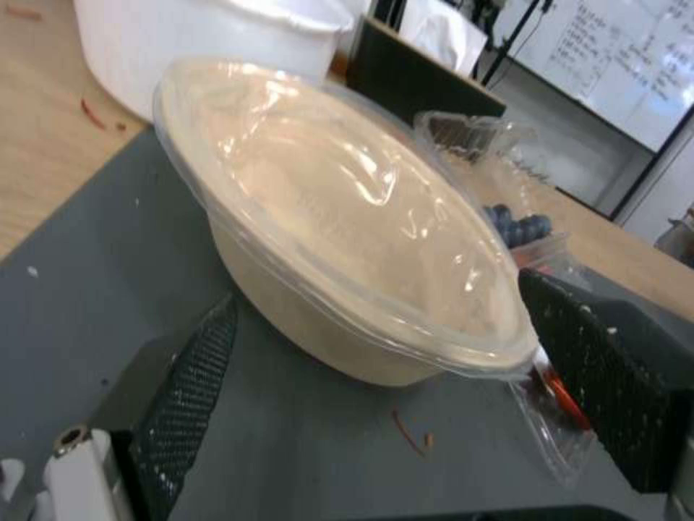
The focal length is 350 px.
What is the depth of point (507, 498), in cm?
19.0
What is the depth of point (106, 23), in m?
0.227
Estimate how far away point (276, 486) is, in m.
0.148
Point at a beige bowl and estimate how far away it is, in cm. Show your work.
Location: (340, 245)
Edges: (256, 308), (418, 153)
Span in the image = √((418 - 256)² + (308 - 153)²) = 224 px
True span ≈ 13.3 cm
Distance from the camera = focal length · true span / span in the image = 350 · 13.3 / 224 = 20.8 cm
